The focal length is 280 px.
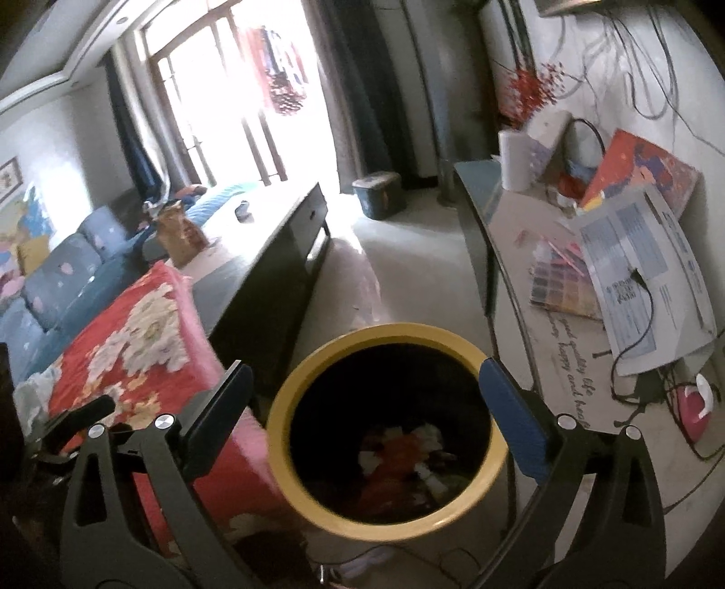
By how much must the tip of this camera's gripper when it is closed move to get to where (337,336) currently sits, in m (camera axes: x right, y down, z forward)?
(-0.101, 0.154, 0.965)

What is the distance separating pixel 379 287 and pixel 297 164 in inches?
72.94

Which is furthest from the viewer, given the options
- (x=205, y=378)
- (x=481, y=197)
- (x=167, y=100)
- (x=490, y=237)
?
(x=167, y=100)

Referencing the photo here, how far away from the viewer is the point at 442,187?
66.32 inches

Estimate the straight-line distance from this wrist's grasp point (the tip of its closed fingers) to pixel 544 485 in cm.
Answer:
9.7

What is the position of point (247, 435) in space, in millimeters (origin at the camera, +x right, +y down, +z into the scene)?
(-130, 165, 264)

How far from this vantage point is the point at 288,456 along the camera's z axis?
26.4cm

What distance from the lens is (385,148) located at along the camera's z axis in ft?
5.685

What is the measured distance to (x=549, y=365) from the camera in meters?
0.325

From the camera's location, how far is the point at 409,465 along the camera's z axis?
1.255ft

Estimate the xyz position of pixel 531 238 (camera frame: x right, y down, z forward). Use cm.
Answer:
(39.0, -11.5, 55.6)

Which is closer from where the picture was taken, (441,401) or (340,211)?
(441,401)

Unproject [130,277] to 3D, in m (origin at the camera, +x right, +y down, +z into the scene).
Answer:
(-1.838, -0.084, 1.638)

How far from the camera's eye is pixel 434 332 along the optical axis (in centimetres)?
33.8

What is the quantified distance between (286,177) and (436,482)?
2.547 m

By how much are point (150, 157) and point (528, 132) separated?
2.905m

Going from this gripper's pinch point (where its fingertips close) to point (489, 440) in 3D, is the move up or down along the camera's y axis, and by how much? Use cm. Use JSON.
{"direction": "down", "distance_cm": 11.7}

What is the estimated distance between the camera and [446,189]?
1.663 meters

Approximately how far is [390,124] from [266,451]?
1.918 meters

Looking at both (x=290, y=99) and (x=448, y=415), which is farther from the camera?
(x=290, y=99)

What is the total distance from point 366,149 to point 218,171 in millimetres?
1600

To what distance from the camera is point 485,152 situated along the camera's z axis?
57.41 inches

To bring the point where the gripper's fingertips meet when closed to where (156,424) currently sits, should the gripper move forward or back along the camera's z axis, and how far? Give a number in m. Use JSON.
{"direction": "back", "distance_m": 0.072}

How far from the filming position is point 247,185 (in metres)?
2.056

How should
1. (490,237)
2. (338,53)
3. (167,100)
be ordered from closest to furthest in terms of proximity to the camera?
1. (490,237)
2. (338,53)
3. (167,100)

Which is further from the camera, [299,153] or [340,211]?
[299,153]

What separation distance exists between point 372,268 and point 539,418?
4.357 feet
